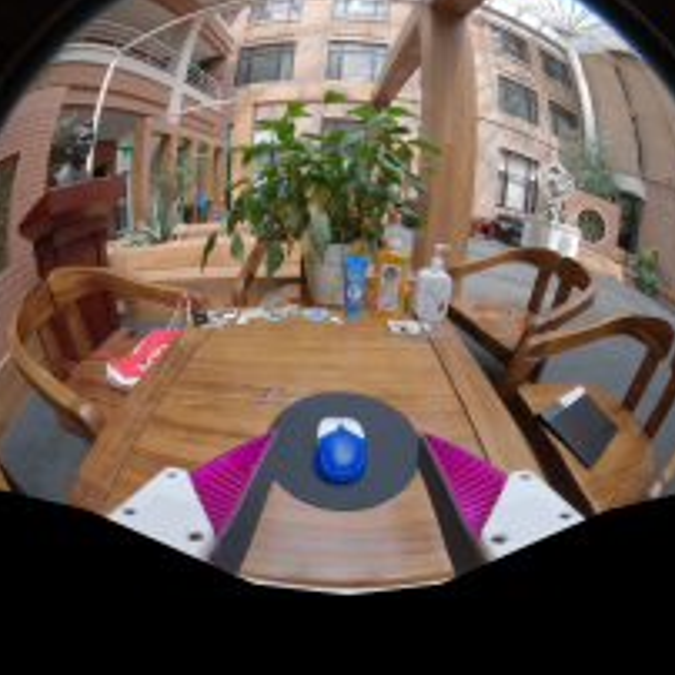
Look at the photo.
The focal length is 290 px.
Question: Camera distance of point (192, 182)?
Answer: About 502.7 centimeters.

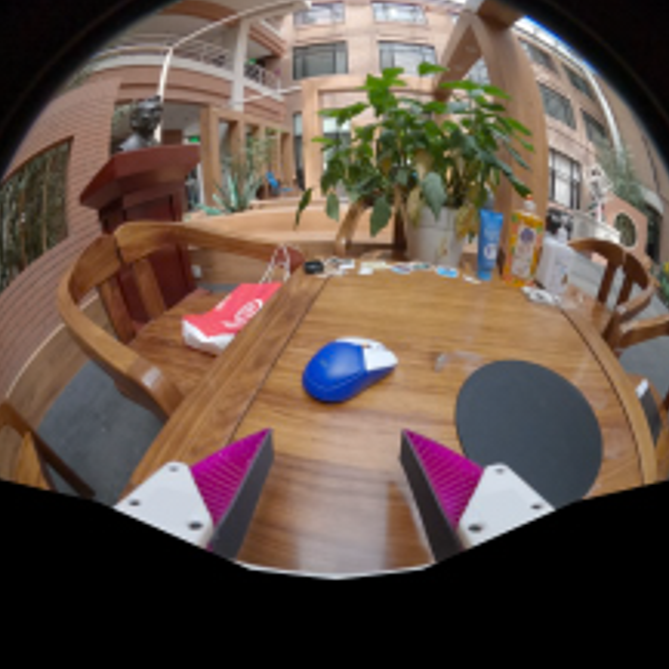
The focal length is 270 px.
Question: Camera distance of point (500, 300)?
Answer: About 45.1 centimeters.

